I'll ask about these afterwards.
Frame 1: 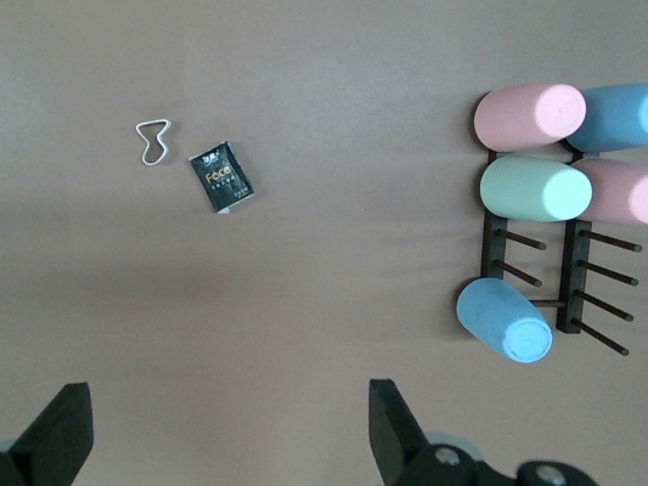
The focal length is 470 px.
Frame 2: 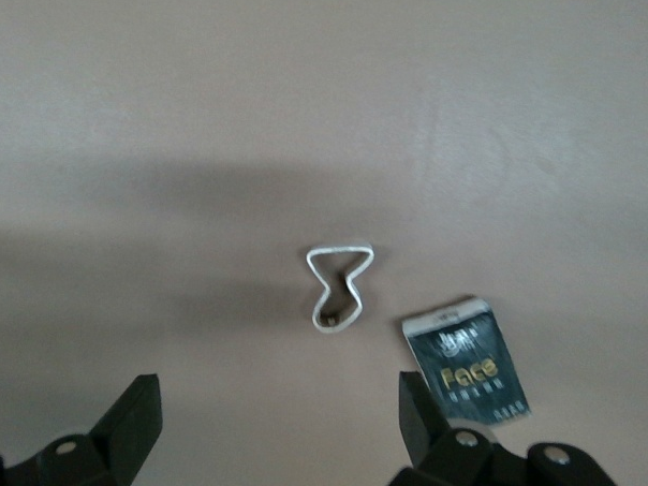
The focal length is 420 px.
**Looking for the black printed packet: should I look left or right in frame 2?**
right

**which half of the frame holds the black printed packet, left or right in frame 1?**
left

